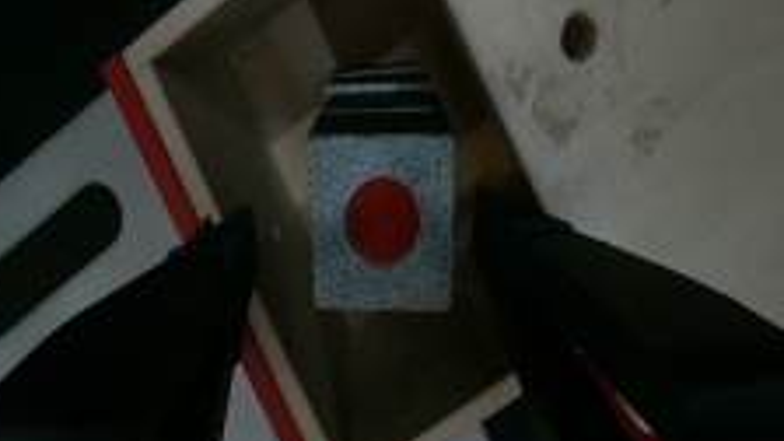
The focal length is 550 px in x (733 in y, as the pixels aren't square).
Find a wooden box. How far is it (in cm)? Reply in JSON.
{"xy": [379, 12], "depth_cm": 25.3}
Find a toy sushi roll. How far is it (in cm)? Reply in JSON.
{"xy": [383, 211], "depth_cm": 13.5}
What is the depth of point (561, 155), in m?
0.143
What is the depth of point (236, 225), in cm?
12.8
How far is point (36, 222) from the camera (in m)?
0.280
